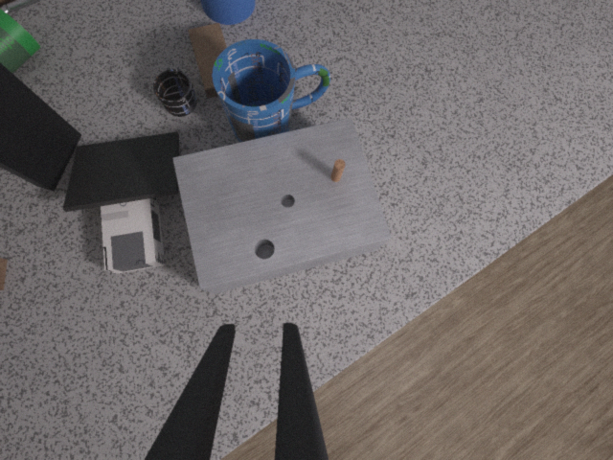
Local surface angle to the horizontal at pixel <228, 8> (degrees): 90°
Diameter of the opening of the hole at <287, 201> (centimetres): 1.3cm
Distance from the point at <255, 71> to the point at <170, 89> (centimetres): 11.0cm
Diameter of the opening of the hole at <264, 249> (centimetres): 1.8cm
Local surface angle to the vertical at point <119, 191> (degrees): 69°
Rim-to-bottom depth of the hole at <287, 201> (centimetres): 1.4cm
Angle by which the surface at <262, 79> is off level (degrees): 87°
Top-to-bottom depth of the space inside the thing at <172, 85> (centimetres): 2.4cm
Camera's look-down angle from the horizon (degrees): 76°
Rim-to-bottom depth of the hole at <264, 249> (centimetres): 2.5cm
